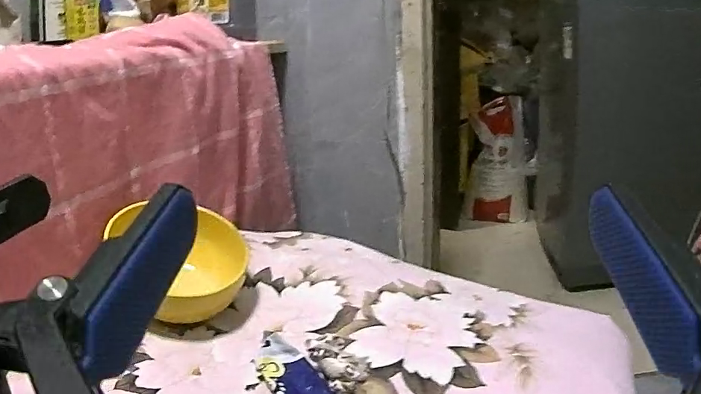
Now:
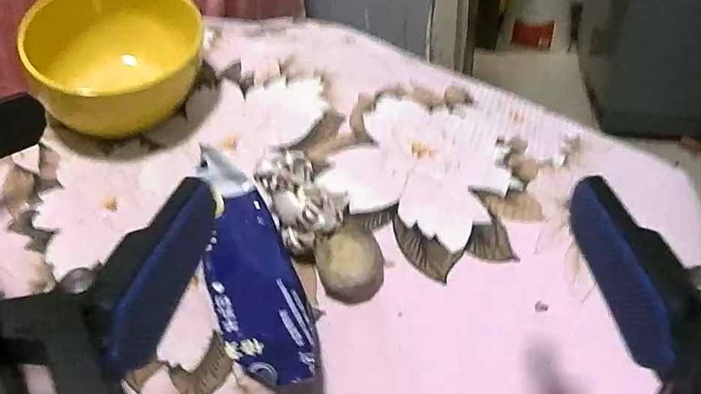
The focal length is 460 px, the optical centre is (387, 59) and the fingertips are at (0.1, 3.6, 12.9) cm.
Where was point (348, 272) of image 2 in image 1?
out of view
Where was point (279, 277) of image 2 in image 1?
out of view
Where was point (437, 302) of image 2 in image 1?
out of view
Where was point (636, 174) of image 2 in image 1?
[569, 323]
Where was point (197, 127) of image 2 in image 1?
[248, 317]
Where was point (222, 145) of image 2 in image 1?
[274, 330]
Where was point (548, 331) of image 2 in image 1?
out of view
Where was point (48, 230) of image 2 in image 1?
[151, 389]
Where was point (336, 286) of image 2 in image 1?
out of view
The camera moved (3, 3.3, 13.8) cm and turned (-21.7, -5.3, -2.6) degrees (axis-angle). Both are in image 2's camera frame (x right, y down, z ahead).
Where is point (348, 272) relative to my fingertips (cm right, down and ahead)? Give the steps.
Same point in image 1: out of view, so can't triangulate
Depth by eye ~ 19.1 cm
Right of the camera ~ -1.7 cm
Down from the camera ~ 9.6 cm
Offset = (right, down, depth) - fingertips = (-1.7, 9.6, 19.1) - (0.1, 3.6, 12.9) = (-1.8, 6.0, 6.2) cm
Between the fingers? no
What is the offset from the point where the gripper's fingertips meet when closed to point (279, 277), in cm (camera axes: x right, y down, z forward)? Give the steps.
Same point in image 1: out of view, so can't triangulate
Depth by eye ~ 18.8 cm
Right of the camera ~ -4.9 cm
Down from the camera ~ 9.9 cm
Offset = (right, down, depth) - fingertips = (-4.9, 9.9, 18.8) - (0.1, 3.6, 12.9) = (-5.0, 6.3, 5.9) cm
Between the fingers? no
